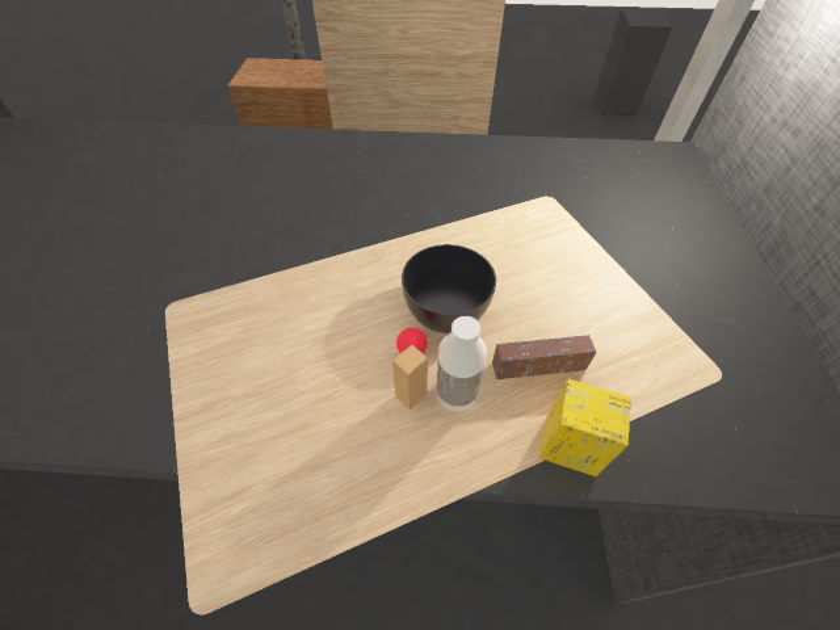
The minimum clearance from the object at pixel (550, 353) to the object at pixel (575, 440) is 59mm.
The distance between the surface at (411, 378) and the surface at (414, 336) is 89mm.
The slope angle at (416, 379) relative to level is 90°.
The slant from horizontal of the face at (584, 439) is 89°.
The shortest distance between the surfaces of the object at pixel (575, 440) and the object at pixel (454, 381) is 89mm.
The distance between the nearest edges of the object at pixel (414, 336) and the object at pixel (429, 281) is 14mm.
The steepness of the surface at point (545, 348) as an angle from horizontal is 0°.
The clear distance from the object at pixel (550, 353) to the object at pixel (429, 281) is 51mm.
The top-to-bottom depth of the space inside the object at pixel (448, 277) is 55mm.
